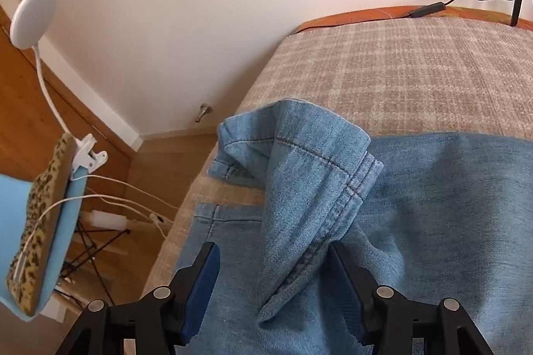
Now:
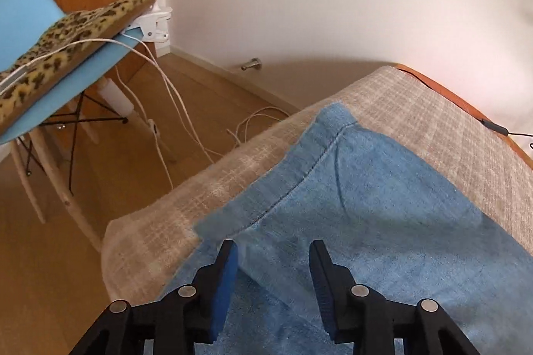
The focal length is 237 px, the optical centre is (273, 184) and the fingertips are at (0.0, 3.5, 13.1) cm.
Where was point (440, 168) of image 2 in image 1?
[356, 121]
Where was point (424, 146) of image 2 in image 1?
[330, 108]
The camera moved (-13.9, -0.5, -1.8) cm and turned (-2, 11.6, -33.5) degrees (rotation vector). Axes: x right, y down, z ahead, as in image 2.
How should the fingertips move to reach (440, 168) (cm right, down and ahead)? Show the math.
Same point in image 1: (356, 121)
Lens distortion: too large to triangulate
Depth ≈ 22.4 cm
Right of the camera ≈ 19.4 cm
Down from the camera ≈ -1.9 cm
From the fingertips = (right, down, depth) - fingertips = (19.4, -1.9, 22.4) - (0.0, 3.5, 13.1) = (19.4, -5.4, 9.3) cm
If I closed now, would that point be between the fingertips? no
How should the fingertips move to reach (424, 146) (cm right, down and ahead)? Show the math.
Same point in image 1: (330, 108)
Lens distortion: too large to triangulate
Depth ≈ 24.5 cm
Right of the camera ≈ 18.5 cm
Down from the camera ≈ -4.6 cm
From the fingertips = (right, down, depth) - fingertips = (18.5, -4.6, 24.5) - (0.0, 3.5, 13.1) = (18.5, -8.1, 11.4) cm
If I closed now, would that point be between the fingertips? no
